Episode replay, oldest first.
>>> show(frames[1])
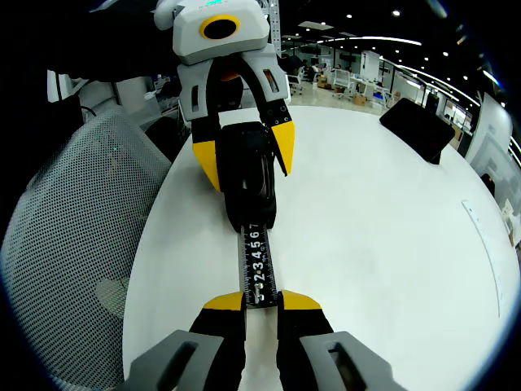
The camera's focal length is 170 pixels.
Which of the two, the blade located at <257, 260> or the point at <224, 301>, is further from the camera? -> blade located at <257, 260>
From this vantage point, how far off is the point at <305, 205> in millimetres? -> 190
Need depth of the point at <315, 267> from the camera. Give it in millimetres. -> 141
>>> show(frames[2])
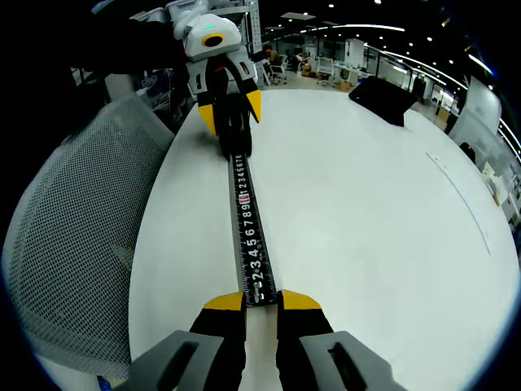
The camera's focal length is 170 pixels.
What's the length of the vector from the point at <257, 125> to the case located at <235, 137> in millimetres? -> 114
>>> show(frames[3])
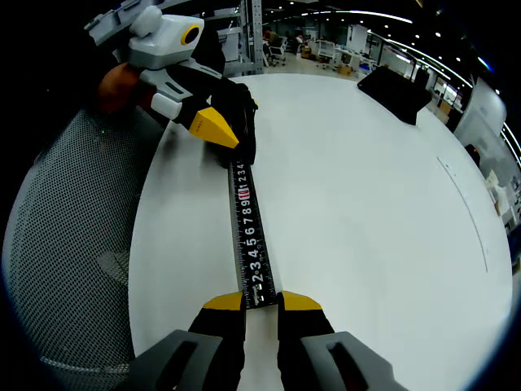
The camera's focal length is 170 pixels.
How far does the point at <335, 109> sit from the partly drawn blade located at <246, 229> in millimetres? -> 316
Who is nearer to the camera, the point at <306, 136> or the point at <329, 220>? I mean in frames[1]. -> point at <329, 220>
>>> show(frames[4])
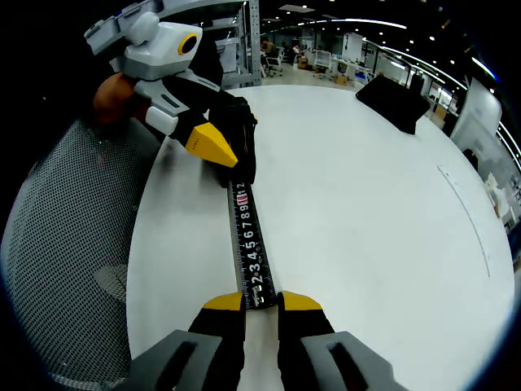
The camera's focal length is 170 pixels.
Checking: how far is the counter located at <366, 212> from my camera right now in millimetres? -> 175
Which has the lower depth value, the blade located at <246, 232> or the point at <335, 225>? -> blade located at <246, 232>
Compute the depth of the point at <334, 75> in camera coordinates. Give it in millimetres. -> 2802
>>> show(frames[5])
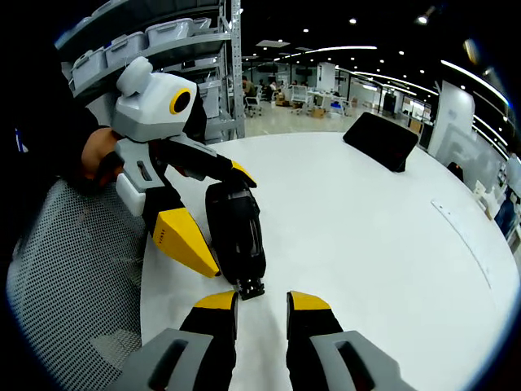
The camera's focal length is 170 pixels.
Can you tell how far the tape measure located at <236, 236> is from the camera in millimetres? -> 146
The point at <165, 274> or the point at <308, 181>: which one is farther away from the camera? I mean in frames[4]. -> point at <308, 181>
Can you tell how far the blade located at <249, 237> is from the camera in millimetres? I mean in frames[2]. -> 151
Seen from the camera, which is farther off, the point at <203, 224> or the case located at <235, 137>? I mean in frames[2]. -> case located at <235, 137>
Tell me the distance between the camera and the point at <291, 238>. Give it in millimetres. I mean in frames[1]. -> 162
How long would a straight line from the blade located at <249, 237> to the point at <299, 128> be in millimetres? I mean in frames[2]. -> 238
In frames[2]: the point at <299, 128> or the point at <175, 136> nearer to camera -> point at <299, 128>
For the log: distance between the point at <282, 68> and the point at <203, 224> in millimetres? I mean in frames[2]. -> 3914
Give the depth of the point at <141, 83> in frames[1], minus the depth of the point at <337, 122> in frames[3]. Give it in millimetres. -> 1372
